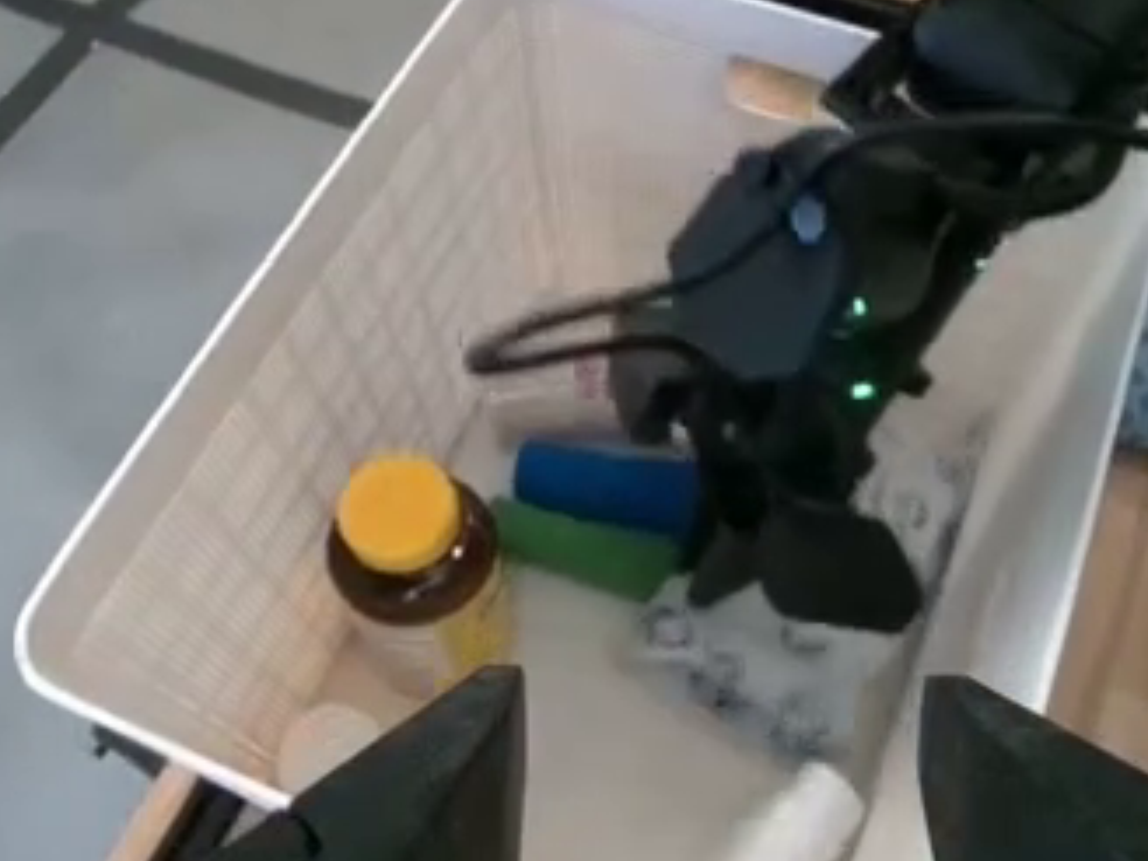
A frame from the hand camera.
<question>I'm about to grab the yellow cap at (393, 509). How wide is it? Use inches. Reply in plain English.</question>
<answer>I'd say 1.9 in.</answer>
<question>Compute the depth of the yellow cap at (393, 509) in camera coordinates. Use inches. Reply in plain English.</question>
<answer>The camera is 17.9 in from the yellow cap at (393, 509).</answer>
